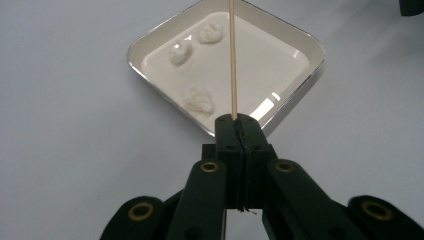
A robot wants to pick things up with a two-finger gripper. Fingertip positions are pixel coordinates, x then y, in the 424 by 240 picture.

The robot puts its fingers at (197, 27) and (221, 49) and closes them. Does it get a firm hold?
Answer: Yes

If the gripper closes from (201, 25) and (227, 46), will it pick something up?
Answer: Yes

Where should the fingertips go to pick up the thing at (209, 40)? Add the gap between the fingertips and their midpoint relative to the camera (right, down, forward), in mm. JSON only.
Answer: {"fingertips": [[201, 27], [227, 45]], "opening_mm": 41, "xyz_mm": [3, -92, 238]}

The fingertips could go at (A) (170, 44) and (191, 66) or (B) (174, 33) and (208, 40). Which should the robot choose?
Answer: A

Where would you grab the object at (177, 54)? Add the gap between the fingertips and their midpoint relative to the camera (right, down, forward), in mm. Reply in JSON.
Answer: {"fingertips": [[162, 50], [197, 59]], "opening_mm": 39, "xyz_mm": [-32, -67, 222]}

